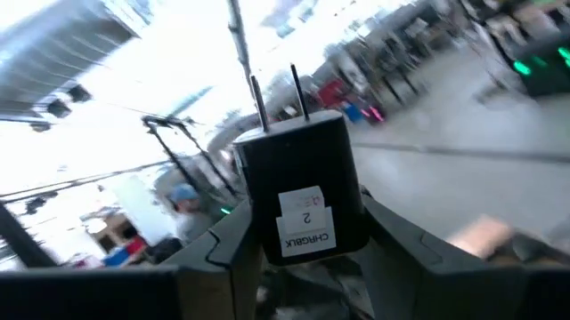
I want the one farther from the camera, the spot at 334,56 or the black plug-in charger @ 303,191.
spot at 334,56
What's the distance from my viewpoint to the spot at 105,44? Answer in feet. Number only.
7.4
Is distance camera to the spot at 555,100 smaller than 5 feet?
No
